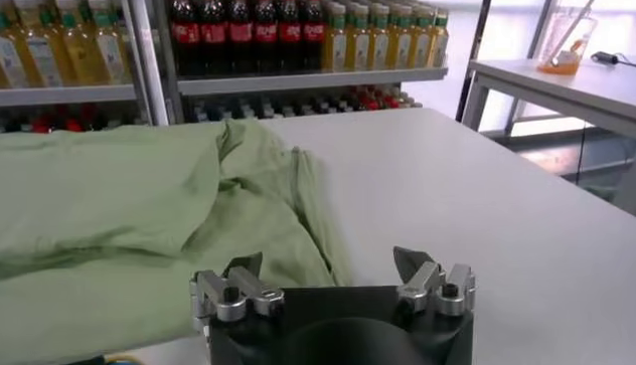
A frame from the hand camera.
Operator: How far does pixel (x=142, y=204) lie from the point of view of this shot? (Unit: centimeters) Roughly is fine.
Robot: about 30 cm
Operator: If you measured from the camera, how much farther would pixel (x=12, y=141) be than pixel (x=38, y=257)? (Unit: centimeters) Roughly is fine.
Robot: about 15 cm
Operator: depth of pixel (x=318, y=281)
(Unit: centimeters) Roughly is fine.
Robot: about 24 cm
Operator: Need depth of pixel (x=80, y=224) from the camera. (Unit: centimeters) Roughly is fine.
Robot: about 27 cm
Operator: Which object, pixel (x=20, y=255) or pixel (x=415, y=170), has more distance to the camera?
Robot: pixel (x=415, y=170)
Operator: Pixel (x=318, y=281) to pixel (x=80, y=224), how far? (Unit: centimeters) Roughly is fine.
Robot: about 20 cm
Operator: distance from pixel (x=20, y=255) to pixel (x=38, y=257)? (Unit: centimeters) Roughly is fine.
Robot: about 1 cm
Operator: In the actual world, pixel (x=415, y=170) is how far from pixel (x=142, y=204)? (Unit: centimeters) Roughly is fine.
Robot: about 28 cm
